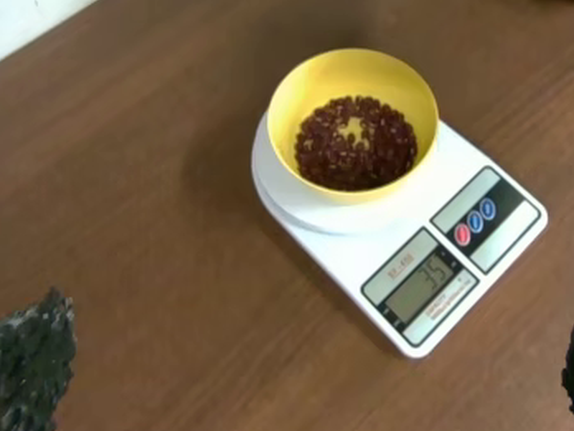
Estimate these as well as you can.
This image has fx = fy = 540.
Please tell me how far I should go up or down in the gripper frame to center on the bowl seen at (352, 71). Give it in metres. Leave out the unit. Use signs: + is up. -0.060
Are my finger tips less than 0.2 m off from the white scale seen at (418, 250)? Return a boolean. false
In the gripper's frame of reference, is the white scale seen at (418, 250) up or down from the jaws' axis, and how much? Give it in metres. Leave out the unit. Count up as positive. -0.167
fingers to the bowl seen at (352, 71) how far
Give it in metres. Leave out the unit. 0.336
